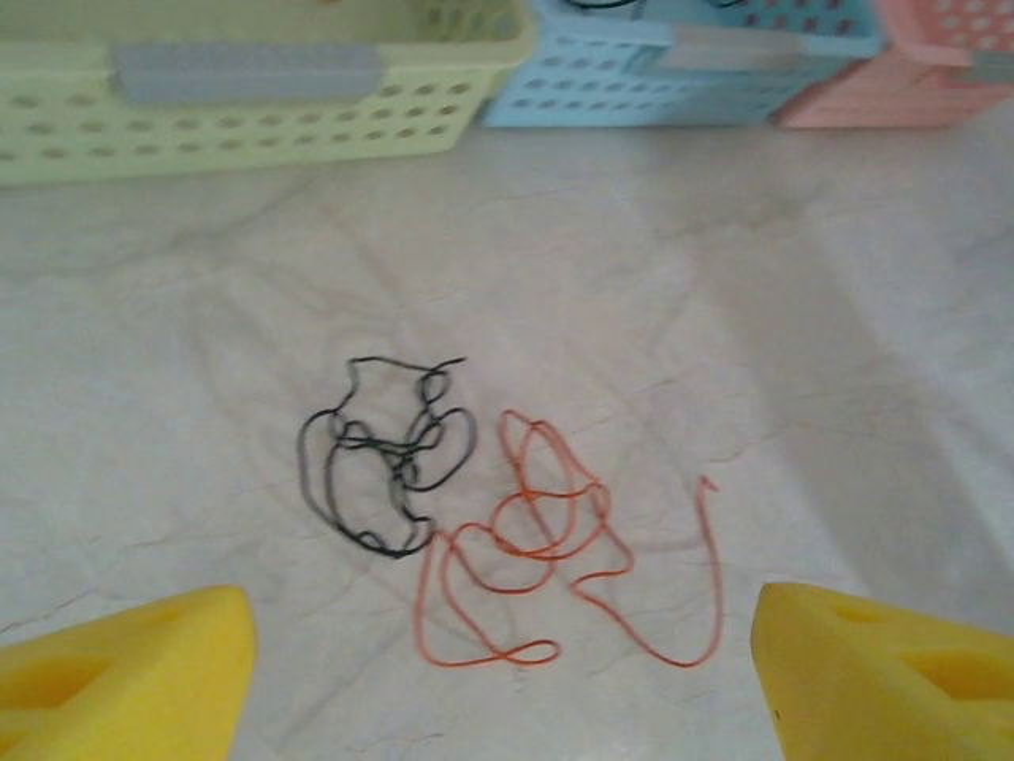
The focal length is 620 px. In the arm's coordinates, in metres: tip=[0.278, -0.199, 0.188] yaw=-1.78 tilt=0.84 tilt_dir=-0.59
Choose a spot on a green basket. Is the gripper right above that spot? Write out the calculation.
Green basket: pixel (118, 87)
Where the gripper would land: (335, 595)
Offset right in the image ≈ -0.085 m
Offset up in the image ≈ 0.141 m
Image right, in the arm's axes = (cos(yaw), sin(yaw)) = (cos(-1.78), sin(-1.78)) = (-0.208, -0.978)
Image up, in the arm's axes = (-sin(yaw), cos(yaw)) = (0.978, -0.208)
Move = offset right * image right + offset up * image up = -0.085 * (-0.208, -0.978) + 0.141 * (0.978, -0.208) = (0.156, 0.054) m
Goal = tip + move = (0.278, -0.199) + (0.156, 0.054) = (0.434, -0.145) m
Distance to move = sqrt(0.156^2 + 0.054^2) = 0.165 m
Lined up (within 0.02 m)? 0.165 >= 0.02, so no
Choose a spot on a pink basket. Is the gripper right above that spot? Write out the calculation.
Pink basket: pixel (945, 70)
Where the gripper would land: (335, 595)
Offset right in the image ≈ 0.299 m
Offset up in the image ≈ 0.276 m
Image right, in the arm's axes = (cos(yaw), sin(yaw)) = (cos(-1.78), sin(-1.78)) = (-0.208, -0.978)
Image up, in the arm's axes = (-sin(yaw), cos(yaw)) = (0.978, -0.208)
Move = offset right * image right + offset up * image up = 0.299 * (-0.208, -0.978) + 0.276 * (0.978, -0.208) = (0.208, -0.350) m
Goal = tip + move = (0.278, -0.199) + (0.208, -0.350) = (0.486, -0.549) m
Distance to move = sqrt(0.208^2 + (-0.350)^2) = 0.407 m
Lined up (within 0.02 m)? 0.407 >= 0.02, so no
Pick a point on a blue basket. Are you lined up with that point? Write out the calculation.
Blue basket: pixel (691, 62)
Where the gripper would land: (335, 595)
Offset right in the image ≈ 0.123 m
Offset up in the image ≈ 0.221 m
Image right, in the arm's axes = (cos(yaw), sin(yaw)) = (cos(-1.78), sin(-1.78)) = (-0.208, -0.978)
Image up, in the arm's axes = (-sin(yaw), cos(yaw)) = (0.978, -0.208)
Move = offset right * image right + offset up * image up = 0.123 * (-0.208, -0.978) + 0.221 * (0.978, -0.208) = (0.191, -0.166) m
Goal = tip + move = (0.278, -0.199) + (0.191, -0.166) = (0.469, -0.365) m
Distance to move = sqrt(0.191^2 + (-0.166)^2) = 0.253 m
Lined up (within 0.02 m)? 0.253 >= 0.02, so no
